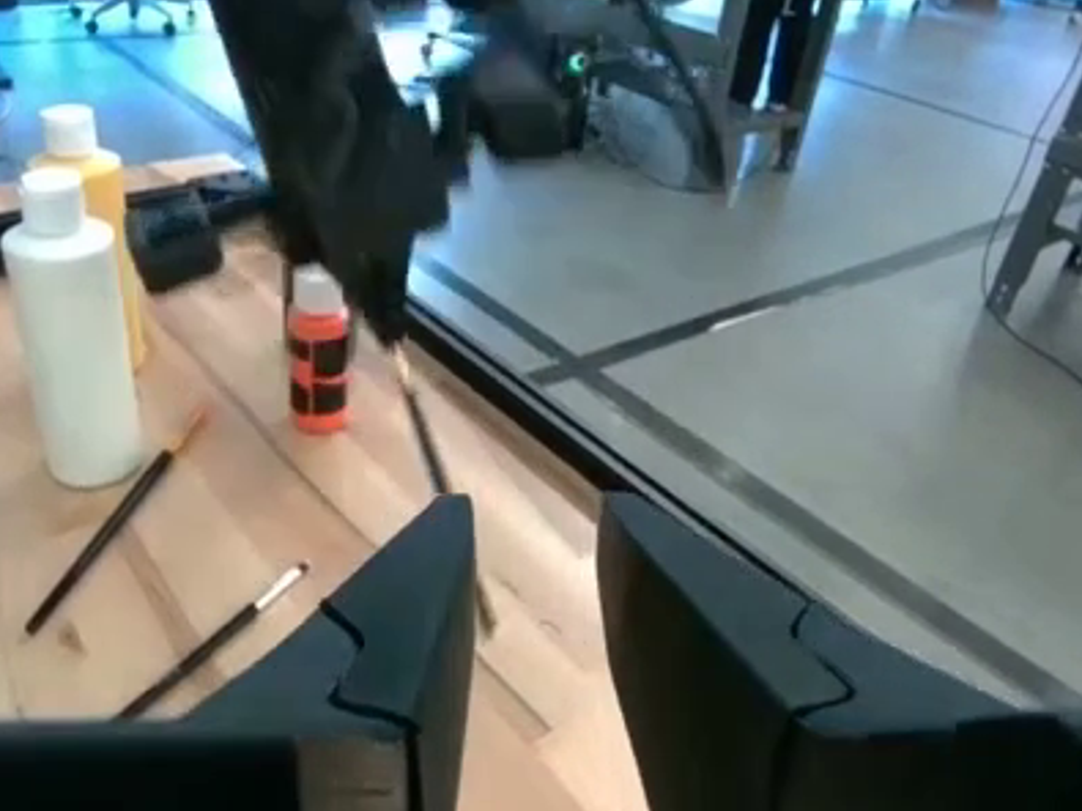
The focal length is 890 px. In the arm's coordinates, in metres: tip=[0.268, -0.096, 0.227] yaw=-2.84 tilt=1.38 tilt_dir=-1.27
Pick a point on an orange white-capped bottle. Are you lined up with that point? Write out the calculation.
Orange white-capped bottle: pixel (319, 321)
Spot straight below the gripper: below the image
Offset right in the image ≈ -0.088 m
Offset up in the image ≈ 0.355 m
Image right, in the arm's axes = (cos(yaw), sin(yaw)) = (cos(-2.84), sin(-2.84)) = (-0.955, -0.297)
Image up, in the arm's axes = (-sin(yaw), cos(yaw)) = (0.297, -0.955)
Move = offset right × image right + offset up × image up = -0.088 × (-0.955, -0.297) + 0.355 × (0.297, -0.955) = (0.189, -0.313) m
Goal = tip + move = (0.268, -0.096) + (0.189, -0.313) = (0.457, -0.409) m
Distance to move = √(0.189² + (-0.313)²) = 0.366 m
Lined up (within 0.02 m)? 0.366 ≥ 0.02, so no
